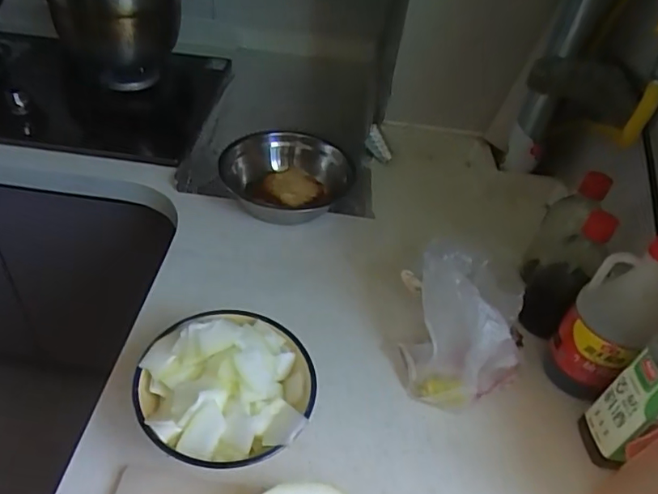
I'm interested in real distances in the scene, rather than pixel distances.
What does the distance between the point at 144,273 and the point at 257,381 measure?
2.147 ft

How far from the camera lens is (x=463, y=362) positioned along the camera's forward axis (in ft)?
1.867

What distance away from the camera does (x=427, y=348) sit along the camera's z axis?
24.58 inches

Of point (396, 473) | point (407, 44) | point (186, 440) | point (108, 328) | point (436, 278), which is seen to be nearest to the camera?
point (186, 440)

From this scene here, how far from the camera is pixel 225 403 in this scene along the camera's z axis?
1.617 ft

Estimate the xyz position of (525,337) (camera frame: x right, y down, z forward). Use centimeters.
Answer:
(23.9, 11.0, 65.5)

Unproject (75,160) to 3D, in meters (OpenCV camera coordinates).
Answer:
(-0.445, -0.152, 0.882)

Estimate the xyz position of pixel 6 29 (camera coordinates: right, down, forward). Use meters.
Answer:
(-0.851, -0.574, 1.312)

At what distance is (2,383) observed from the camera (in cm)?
136.3

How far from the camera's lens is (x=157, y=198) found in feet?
2.765

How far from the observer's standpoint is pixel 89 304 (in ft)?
3.875

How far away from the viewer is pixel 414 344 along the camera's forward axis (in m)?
0.639

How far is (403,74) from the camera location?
3.196 feet

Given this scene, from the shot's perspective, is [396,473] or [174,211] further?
[174,211]

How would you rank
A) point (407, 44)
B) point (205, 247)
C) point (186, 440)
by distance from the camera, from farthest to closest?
point (407, 44), point (205, 247), point (186, 440)

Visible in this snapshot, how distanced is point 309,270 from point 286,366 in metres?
0.235

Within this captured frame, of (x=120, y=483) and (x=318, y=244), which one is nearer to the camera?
(x=120, y=483)

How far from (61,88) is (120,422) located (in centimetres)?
78.3

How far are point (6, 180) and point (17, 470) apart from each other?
2.065 feet

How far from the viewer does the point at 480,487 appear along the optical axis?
1.753 ft

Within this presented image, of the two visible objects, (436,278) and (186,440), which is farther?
(436,278)

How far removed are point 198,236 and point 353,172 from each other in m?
0.257

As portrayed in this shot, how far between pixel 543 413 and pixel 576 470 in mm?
64
